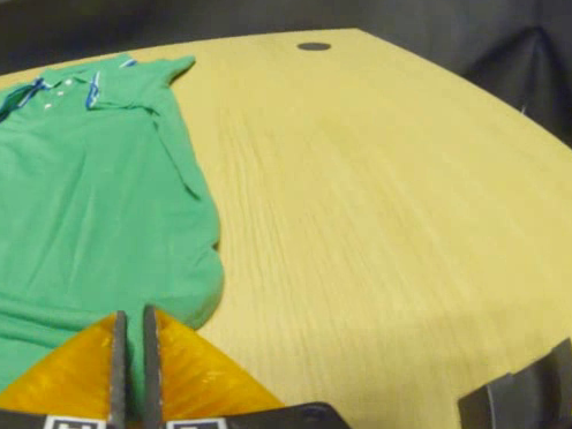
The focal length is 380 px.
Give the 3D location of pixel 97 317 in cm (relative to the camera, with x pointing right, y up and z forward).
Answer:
(-8.6, -6.0, 15.5)

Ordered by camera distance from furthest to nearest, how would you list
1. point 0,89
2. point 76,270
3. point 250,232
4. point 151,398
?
point 0,89 → point 250,232 → point 76,270 → point 151,398

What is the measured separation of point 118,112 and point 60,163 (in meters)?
0.11

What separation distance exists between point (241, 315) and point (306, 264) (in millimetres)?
48

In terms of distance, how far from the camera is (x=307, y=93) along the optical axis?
0.39 meters

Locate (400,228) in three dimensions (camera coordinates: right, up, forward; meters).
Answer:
(0.073, -0.012, 0.224)

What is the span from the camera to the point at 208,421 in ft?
0.25

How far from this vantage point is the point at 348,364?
0.505 ft

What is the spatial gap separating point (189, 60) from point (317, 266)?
1.395 feet

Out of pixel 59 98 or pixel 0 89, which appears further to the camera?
pixel 0 89

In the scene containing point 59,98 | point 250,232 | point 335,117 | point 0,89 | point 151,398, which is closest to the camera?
point 151,398

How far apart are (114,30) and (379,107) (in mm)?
572

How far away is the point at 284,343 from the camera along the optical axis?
162mm

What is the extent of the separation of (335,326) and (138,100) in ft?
1.11

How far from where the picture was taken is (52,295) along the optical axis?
0.17 m

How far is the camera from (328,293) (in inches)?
7.32

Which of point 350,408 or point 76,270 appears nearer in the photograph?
point 350,408

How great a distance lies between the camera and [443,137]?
0.32 metres

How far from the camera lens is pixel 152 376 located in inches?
3.90

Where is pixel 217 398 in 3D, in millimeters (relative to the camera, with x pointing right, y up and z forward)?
(-14, -61, 94)

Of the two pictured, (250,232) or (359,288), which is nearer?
(359,288)

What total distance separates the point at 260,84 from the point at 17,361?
40.0 centimetres

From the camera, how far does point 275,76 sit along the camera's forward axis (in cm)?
44.0
